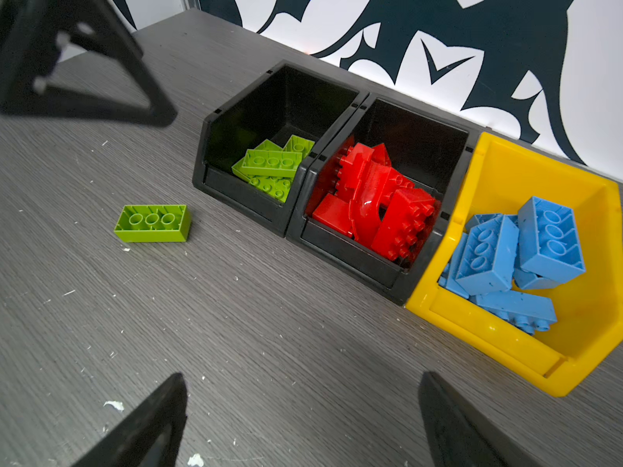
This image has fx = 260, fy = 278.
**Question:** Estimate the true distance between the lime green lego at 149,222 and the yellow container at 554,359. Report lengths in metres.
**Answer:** Approximately 0.36 metres

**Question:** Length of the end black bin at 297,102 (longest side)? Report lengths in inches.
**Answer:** Approximately 7 inches

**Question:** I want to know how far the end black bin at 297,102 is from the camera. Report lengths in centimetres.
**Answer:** Approximately 35 centimetres

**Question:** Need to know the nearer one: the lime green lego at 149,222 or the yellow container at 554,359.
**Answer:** The yellow container

